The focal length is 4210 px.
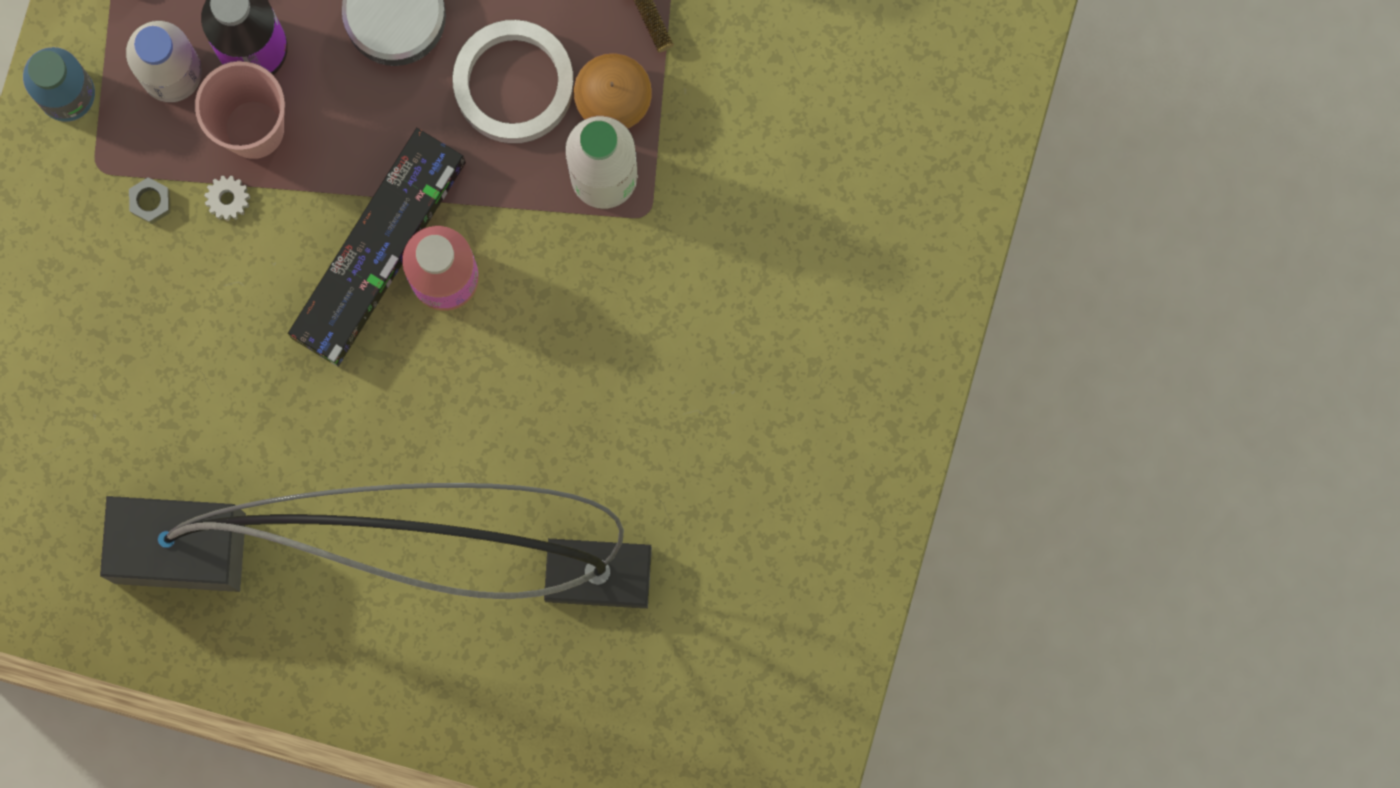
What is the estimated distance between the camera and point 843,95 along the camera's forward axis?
11.593 ft

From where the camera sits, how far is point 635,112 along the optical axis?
3.484 meters

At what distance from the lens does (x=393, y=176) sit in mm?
3487

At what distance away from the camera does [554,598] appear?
11.320 ft

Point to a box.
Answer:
(376, 247)

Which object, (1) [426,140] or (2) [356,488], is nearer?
(2) [356,488]

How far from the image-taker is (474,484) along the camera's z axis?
3.272 meters

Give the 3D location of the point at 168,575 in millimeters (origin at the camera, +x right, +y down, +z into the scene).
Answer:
(-429, 146, 3396)

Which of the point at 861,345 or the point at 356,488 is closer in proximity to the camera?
the point at 356,488

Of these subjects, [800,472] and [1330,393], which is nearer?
[800,472]

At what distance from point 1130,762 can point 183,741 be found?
0.948 meters

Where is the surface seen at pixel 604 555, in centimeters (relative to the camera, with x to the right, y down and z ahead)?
(-7.8, 13.2, 345.4)

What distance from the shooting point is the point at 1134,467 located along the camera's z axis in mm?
4247

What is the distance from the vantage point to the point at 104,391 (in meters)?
3.506

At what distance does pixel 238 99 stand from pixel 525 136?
242mm

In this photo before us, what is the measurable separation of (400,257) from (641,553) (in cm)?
31.6

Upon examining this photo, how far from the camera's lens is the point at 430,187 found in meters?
3.485

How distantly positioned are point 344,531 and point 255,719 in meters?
0.171
